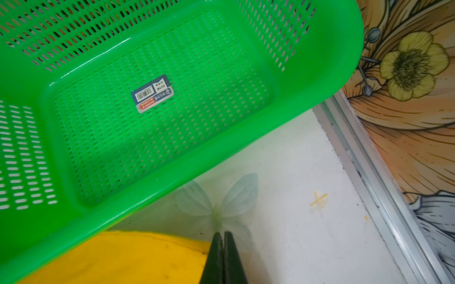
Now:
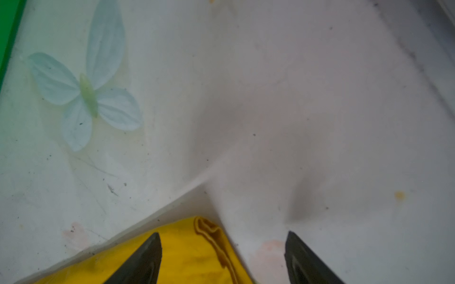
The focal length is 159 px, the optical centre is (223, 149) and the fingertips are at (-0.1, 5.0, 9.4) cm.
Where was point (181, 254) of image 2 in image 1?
out of view
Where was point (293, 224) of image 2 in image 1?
out of view
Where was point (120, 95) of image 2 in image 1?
[241, 228]
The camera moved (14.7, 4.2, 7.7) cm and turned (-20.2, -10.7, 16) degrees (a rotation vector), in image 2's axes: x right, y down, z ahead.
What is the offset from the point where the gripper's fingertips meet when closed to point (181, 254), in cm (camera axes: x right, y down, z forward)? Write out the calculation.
In image 1: out of view, so can't triangulate
Estimated depth ≈ 11.9 cm
Right of the camera ≈ -3.1 cm
Down from the camera ≈ 7.3 cm
Offset = (right, down, depth) − fingertips = (-3.1, 7.3, 11.9) − (-0.1, 5.0, 9.4) = (-3.0, 2.3, 2.5) cm
Between the fingers? no
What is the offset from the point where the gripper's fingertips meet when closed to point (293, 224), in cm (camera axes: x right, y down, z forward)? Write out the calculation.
In image 1: out of view, so can't triangulate
Estimated depth ≈ 10.4 cm
Right of the camera ≈ 4.6 cm
Down from the camera ≈ 4.5 cm
Offset = (right, down, depth) − fingertips = (4.6, 4.5, 10.4) − (-0.1, 5.0, 9.4) = (4.7, -0.5, 1.0) cm
Between the fingers? maybe
